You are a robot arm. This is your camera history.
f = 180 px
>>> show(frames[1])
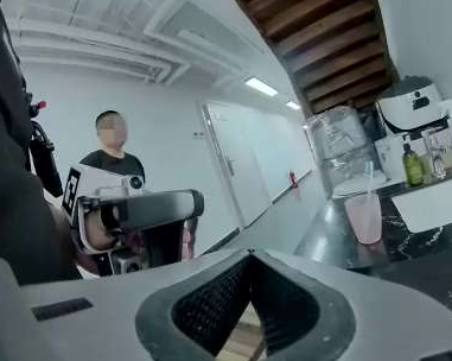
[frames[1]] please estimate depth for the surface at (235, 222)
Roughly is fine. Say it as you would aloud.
two hundred fifty centimetres
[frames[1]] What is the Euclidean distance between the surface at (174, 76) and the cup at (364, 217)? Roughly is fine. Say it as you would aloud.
two hundred thirty-six centimetres
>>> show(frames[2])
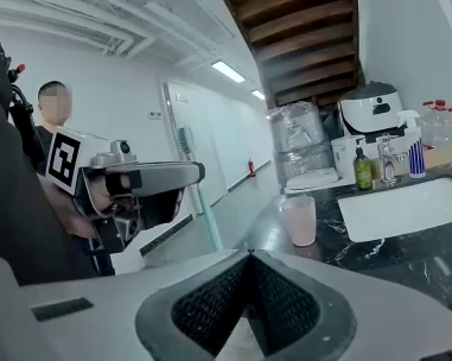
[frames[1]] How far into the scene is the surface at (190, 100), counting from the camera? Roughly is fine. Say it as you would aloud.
two hundred forty-three centimetres
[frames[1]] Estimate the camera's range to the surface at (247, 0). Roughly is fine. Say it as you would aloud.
one hundred twenty-four centimetres
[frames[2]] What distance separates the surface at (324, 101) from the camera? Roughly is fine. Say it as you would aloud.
two hundred twenty-eight centimetres
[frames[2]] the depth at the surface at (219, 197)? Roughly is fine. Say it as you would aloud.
three hundred eleven centimetres
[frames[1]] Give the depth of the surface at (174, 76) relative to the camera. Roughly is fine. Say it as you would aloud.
two hundred centimetres
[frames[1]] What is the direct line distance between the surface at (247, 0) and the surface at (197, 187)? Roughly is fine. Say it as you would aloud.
two hundred ten centimetres
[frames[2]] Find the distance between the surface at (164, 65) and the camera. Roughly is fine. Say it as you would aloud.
two hundred thirty-two centimetres
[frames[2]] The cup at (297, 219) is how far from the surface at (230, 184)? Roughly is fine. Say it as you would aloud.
three hundred seventeen centimetres
